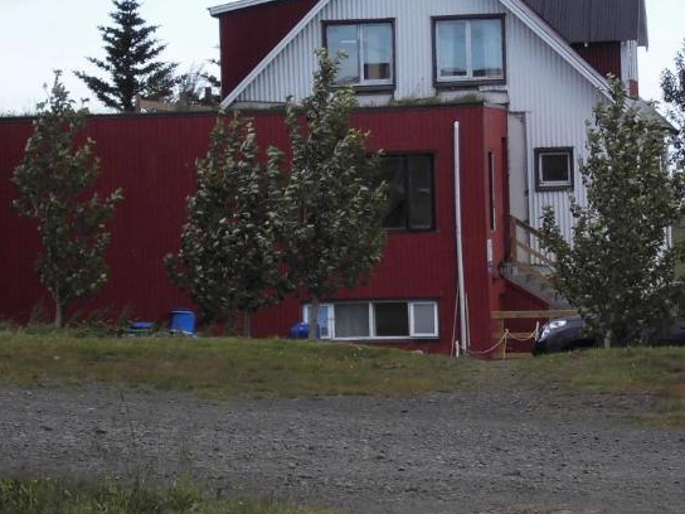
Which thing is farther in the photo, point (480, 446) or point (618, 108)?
point (618, 108)

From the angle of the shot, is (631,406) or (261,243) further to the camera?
(261,243)

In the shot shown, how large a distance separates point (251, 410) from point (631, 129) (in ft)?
26.8

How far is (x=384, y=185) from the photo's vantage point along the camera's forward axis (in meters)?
25.6

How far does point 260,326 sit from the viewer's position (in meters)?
31.8

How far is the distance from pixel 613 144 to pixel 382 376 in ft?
17.1

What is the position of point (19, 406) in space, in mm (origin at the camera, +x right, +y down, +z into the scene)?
(-3308, 1527, 17720)

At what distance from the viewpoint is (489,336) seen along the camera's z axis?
106ft

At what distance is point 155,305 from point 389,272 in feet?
14.6

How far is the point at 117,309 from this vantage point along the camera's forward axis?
31.7 meters

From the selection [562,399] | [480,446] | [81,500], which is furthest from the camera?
[562,399]

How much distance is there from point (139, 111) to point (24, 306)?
14.0 feet

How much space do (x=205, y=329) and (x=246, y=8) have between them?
1988cm

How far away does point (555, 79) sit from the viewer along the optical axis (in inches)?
1628

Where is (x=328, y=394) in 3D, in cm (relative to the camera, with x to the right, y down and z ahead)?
(-16, 157, 1961)

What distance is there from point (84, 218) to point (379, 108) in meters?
7.30

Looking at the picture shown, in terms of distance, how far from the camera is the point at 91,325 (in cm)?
2519

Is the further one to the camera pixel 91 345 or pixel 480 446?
pixel 91 345

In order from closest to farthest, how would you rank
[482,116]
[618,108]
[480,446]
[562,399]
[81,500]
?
[81,500], [480,446], [562,399], [618,108], [482,116]

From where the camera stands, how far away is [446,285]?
107ft

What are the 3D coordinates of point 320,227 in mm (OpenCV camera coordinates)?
(-325, -437, 25395)

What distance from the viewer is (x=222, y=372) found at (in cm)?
2053

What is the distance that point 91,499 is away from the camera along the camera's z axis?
11.8m
